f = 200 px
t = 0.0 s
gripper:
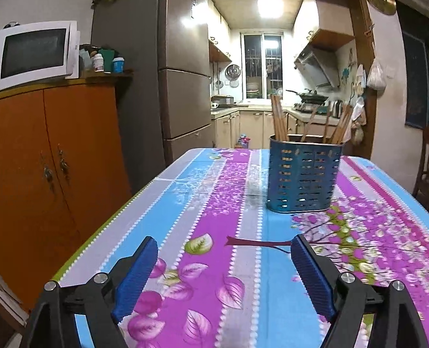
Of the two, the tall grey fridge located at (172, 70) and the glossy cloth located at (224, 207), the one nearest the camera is the glossy cloth.
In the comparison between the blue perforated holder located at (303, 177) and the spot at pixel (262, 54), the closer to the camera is the blue perforated holder located at (303, 177).
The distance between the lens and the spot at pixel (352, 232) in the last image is 28.9 cm.
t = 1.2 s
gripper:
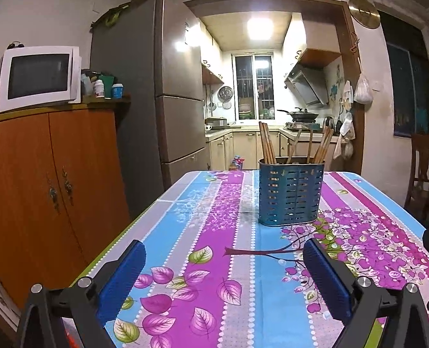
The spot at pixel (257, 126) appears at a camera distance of 335.8 cm.
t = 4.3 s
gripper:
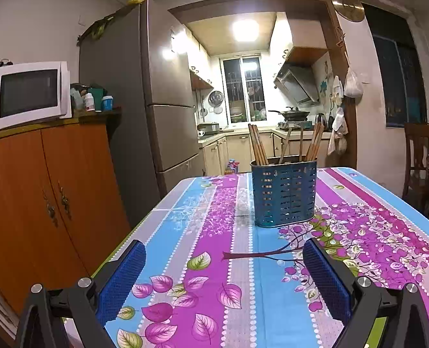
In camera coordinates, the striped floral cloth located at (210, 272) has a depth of 30.9 cm.
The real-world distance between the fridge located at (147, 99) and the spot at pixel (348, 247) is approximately 101.4 cm.
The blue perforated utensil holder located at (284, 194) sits 39.7 cm from the camera.
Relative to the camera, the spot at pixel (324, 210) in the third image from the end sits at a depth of 36.4 cm.
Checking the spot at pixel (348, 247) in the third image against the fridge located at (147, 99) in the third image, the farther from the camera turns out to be the fridge located at (147, 99) in the third image.
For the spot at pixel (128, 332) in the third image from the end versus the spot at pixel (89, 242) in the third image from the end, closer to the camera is the spot at pixel (128, 332) in the third image from the end.
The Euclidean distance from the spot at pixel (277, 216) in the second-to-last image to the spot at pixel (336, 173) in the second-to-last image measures 52.4 cm.
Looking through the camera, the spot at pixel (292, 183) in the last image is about 39.1 cm away.
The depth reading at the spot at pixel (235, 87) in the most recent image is 361.3 cm.
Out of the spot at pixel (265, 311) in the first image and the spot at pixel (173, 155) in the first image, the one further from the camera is the spot at pixel (173, 155) in the first image.
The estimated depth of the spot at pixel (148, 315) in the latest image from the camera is 22.3 cm.
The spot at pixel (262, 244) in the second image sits 36.0 cm from the camera.
